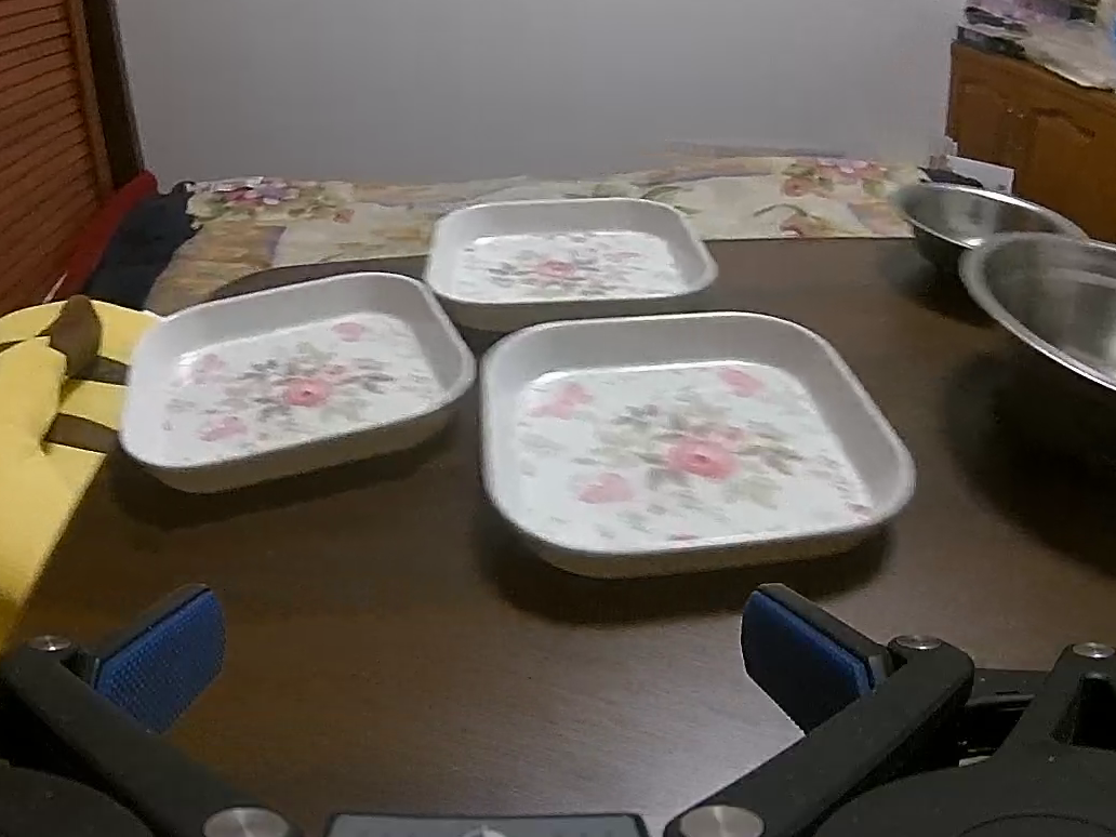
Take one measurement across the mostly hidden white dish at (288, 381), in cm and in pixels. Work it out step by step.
Real span ~ 16.1 cm
Edge pixels: (123, 415), (463, 343)
Span in pixels = sqrt((463 - 123)**2 + (415 - 343)**2) = 348 px
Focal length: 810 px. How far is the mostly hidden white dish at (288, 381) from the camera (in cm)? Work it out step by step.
Depth = focal length * real span / span in pixels = 810 * 16.1 / 348 = 37.5 cm
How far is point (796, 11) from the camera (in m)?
1.95
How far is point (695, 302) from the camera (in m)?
0.42
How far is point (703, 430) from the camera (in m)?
0.33
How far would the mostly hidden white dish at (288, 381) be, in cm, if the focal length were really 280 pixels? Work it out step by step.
Depth = focal length * real span / span in pixels = 280 * 16.1 / 348 = 13.0 cm
